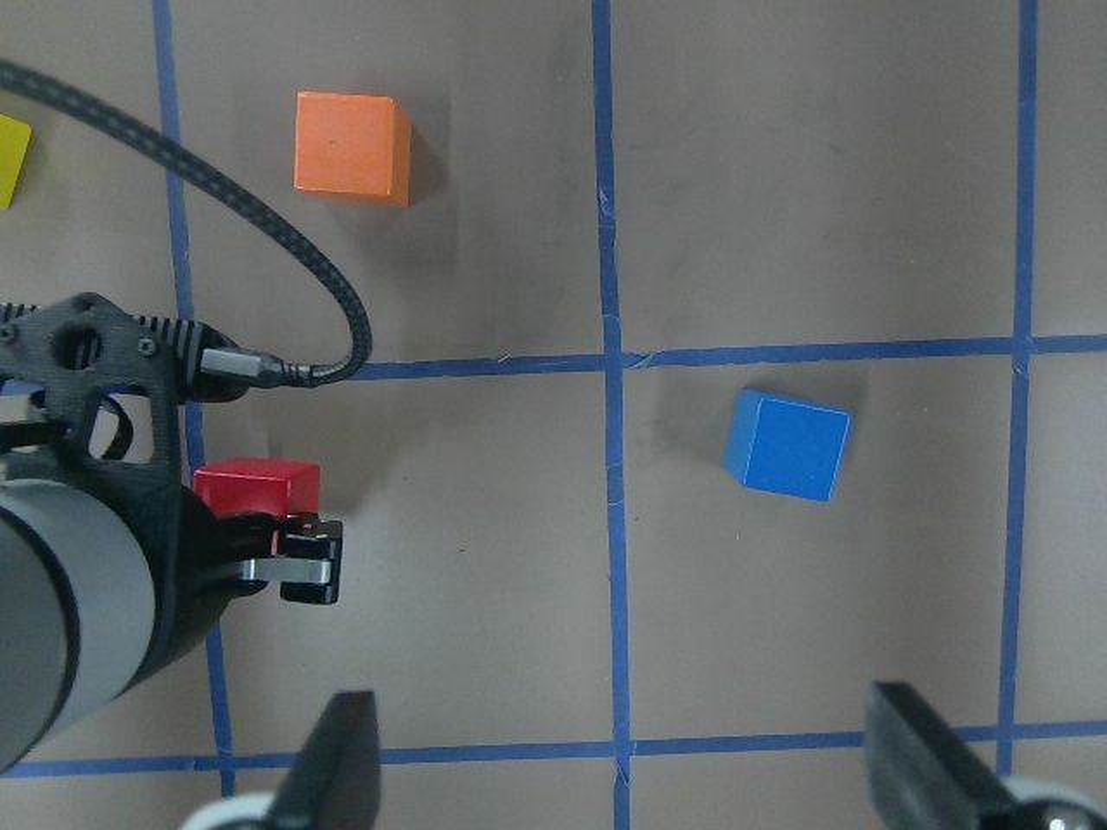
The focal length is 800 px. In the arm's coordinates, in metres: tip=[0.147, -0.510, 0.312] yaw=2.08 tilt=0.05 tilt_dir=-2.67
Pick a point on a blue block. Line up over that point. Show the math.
Blue block: at (786, 448)
Spot straight below the gripper: (578, 481)
Offset right in the image: about 0.108 m
Offset up in the image: about 0.022 m
Image right, in the arm's axes = (cos(yaw), sin(yaw)) = (cos(2.08), sin(2.08)) = (-0.487, 0.873)
Image up, in the arm's axes = (-sin(yaw), cos(yaw)) = (-0.873, -0.487)
Move = offset right * image right + offset up * image up = 0.108 * (-0.487, 0.873) + 0.022 * (-0.873, -0.487) = (-0.072, 0.084) m
Goal = tip + move = (0.147, -0.510) + (-0.072, 0.084) = (0.075, -0.426) m
Distance to move = sqrt((-0.072)^2 + 0.084^2) = 0.111 m
Lined up before the move (within 0.02 m)? 0.111 >= 0.02, so no
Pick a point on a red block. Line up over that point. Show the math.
Red block: at (239, 485)
Spot straight below the gripper: (578, 481)
Offset right in the image: about -0.166 m
Offset up in the image: about 0.014 m
Image right, in the arm's axes = (cos(yaw), sin(yaw)) = (cos(2.08), sin(2.08)) = (-0.487, 0.873)
Image up, in the arm's axes = (-sin(yaw), cos(yaw)) = (-0.873, -0.487)
Move = offset right * image right + offset up * image up = -0.166 * (-0.487, 0.873) + 0.014 * (-0.873, -0.487) = (0.069, -0.152) m
Goal = tip + move = (0.147, -0.510) + (0.069, -0.152) = (0.216, -0.662) m
Distance to move = sqrt(0.069^2 + (-0.152)^2) = 0.167 m
Lined up before the move (within 0.02 m)? 0.167 >= 0.02, so no
